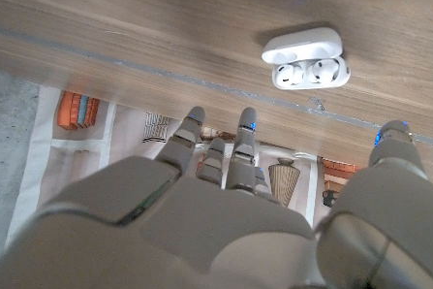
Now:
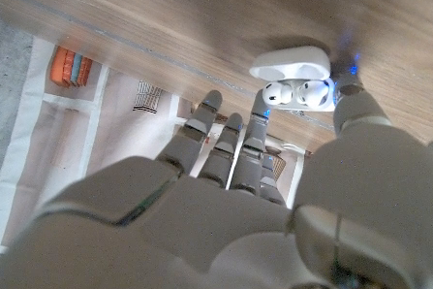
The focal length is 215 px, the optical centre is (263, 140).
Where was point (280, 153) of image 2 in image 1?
[293, 163]
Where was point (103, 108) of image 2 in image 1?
[112, 144]
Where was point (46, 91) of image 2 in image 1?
[54, 137]
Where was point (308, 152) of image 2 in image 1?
[320, 158]
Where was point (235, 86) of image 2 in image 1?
[254, 94]
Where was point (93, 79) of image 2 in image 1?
[101, 117]
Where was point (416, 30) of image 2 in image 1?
out of view
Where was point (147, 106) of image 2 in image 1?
[156, 136]
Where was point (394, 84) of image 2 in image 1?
[423, 52]
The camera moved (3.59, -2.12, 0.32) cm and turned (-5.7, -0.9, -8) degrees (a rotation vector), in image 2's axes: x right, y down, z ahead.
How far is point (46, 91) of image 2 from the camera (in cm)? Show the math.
Same point in image 1: (54, 137)
Lens distortion: small
With the camera's turn undone = (54, 137) rotated by (5.7, 0.9, 8) degrees = (62, 87)
Parallax in x = 62 - 46 = 16 px
Pixels from centre = 62 - 263 = -201 px
Depth = (focal length · move right - pixels from centre · move ahead) / parallax = (215 · 3.59 - (-201) · 0.32) / 16 = (771.85 - (-64.32)) / 16 = 836.17 / 16 = 52.3 cm
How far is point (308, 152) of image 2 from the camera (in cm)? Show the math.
Same point in image 1: (320, 158)
Lens distortion: small
With the camera's turn undone = (320, 158) rotated by (5.7, 0.9, 8) degrees = (322, 145)
Parallax in x = 322 - 308 = 14 px
Pixels from centre = 322 - 263 = 59 px
Depth = (focal length · move right - pixels from centre · move ahead) / parallax = (215 · 3.59 - 59 · 0.32) / 14 = (771.85 - 18.88) / 14 = 752.97 / 14 = 53.8 cm
